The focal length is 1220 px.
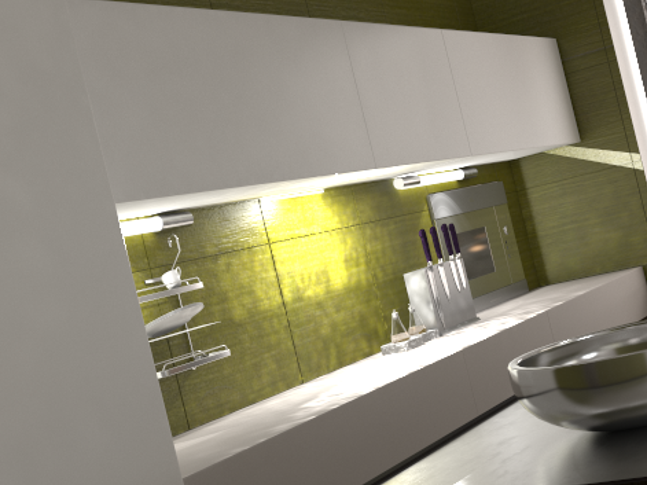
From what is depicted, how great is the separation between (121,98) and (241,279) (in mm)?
889

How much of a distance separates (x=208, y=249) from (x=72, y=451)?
1.22 meters

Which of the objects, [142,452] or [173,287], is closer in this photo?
[142,452]

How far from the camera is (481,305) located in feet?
14.9

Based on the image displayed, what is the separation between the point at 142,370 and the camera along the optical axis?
2.29 meters

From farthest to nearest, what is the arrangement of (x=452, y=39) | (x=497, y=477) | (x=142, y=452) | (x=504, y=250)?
(x=504, y=250) → (x=452, y=39) → (x=142, y=452) → (x=497, y=477)

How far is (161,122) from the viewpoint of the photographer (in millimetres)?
2695

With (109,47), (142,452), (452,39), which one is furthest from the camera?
(452,39)

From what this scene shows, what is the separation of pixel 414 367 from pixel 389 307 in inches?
31.5

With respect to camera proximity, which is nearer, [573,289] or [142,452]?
[142,452]

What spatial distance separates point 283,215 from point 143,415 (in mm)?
1413

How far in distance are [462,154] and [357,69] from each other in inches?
24.0

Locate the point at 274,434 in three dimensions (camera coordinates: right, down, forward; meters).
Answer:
(-0.10, 0.41, 2.60)

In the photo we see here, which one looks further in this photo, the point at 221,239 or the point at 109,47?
the point at 221,239

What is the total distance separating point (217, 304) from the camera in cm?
327

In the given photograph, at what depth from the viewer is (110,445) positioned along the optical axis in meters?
2.18

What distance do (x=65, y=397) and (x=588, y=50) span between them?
3.26 m

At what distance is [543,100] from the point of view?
462 cm

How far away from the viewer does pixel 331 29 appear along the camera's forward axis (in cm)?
339

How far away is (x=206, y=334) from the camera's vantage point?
3.20 meters

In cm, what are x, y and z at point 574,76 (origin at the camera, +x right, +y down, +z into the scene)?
(102, -67, 487)

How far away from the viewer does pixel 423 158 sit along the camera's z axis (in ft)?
12.1

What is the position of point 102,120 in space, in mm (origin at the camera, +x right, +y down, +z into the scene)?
(-449, -250, 2542)
